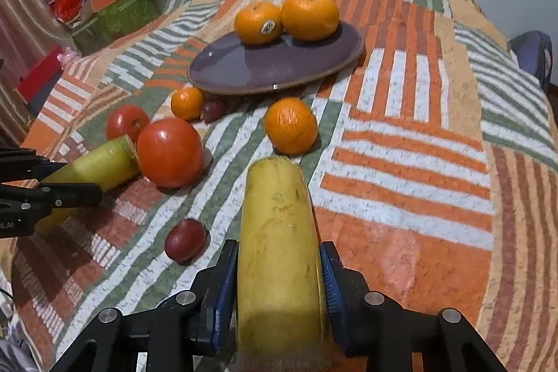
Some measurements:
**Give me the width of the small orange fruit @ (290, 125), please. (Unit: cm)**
I'd put it at 3.2 cm.

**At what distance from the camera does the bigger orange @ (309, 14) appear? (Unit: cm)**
Approximately 23.2 cm.

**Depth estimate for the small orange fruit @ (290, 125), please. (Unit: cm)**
It's about 16.1 cm away.

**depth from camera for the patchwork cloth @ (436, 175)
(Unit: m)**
Estimated at 0.148 m.

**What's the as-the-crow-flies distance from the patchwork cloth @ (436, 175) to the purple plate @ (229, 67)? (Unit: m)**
Close to 0.230 m.

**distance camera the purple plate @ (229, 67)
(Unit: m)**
The camera is 0.264 m from the purple plate @ (229, 67).

